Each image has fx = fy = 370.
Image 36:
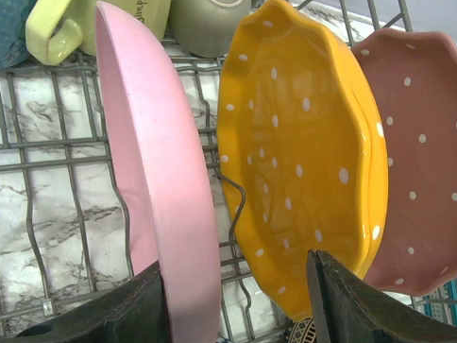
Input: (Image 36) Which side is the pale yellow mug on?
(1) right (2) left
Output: 2
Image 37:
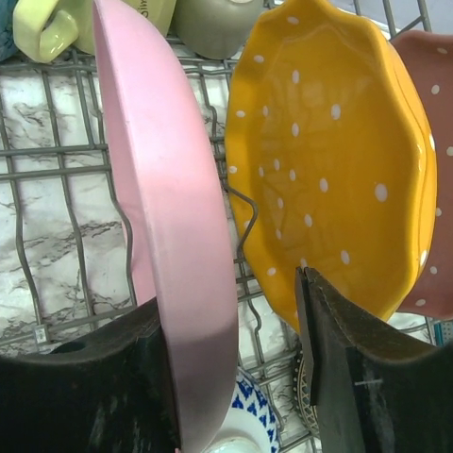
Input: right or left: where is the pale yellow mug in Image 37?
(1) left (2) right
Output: 1
